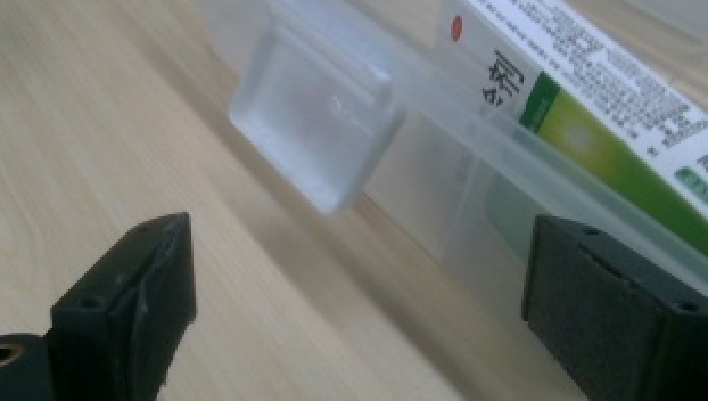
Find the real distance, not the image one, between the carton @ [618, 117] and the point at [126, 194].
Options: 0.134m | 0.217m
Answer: 0.217m
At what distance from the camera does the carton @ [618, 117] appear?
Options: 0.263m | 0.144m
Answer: 0.144m
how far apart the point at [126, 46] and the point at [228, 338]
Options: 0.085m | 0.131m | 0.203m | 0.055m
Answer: 0.203m
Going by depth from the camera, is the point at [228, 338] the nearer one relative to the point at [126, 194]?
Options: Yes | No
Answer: Yes
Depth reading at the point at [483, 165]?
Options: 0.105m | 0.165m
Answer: 0.165m
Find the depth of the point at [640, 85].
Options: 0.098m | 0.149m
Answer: 0.149m
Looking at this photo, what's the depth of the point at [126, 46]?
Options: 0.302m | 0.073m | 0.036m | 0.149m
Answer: 0.302m
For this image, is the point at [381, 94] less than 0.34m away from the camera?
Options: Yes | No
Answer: Yes
